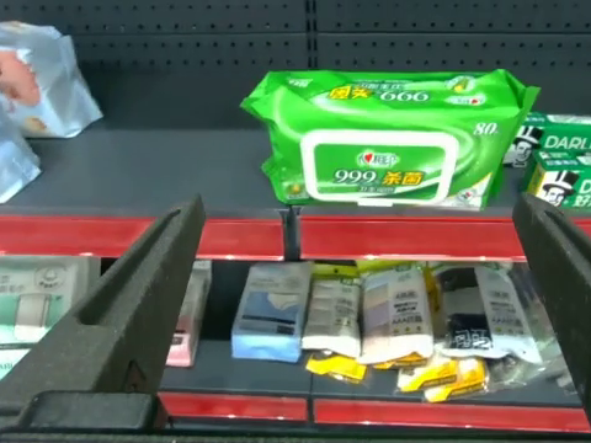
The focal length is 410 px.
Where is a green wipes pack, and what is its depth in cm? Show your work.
Position in the image: (389, 137)
Endpoints: (271, 140), (511, 139)
Size in the image = sqrt((511 - 271)^2 + (140 - 139)^2) = 240 px
Real size ≈ 18.7 cm
Distance = focal length * real size / size in the image = 410 * 18.7 / 240 = 31.9 cm
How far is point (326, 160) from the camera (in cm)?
32.7
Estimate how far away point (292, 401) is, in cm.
68.1
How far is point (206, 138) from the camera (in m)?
0.47
